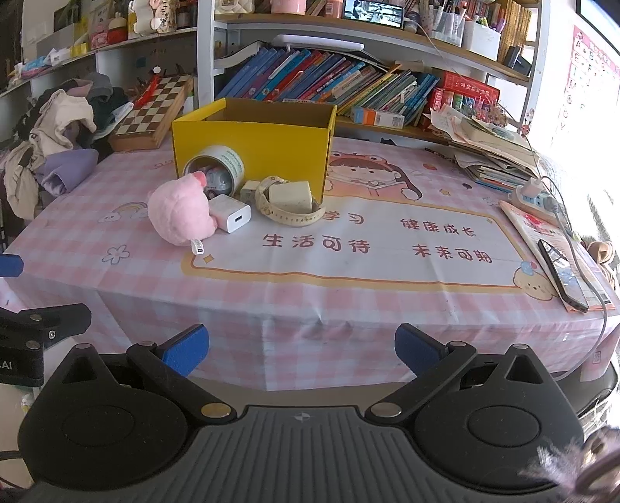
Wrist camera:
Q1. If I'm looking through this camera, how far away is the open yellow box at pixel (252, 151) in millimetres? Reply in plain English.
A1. 388 millimeters from the camera.

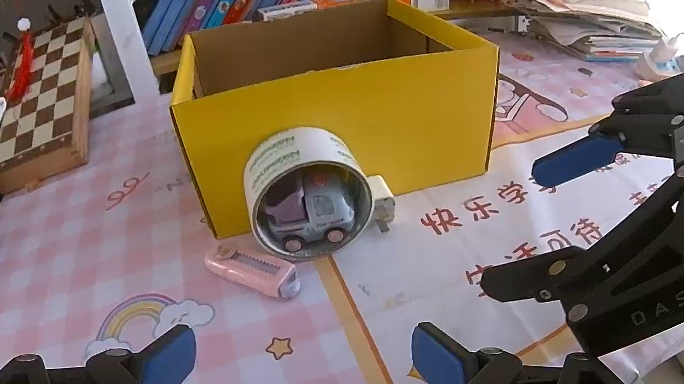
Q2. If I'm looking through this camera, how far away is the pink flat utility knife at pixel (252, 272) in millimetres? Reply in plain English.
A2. 273 millimeters from the camera.

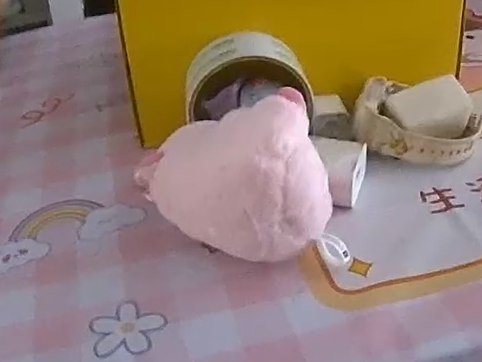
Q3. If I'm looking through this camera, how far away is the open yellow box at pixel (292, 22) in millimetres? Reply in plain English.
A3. 384 millimeters from the camera.

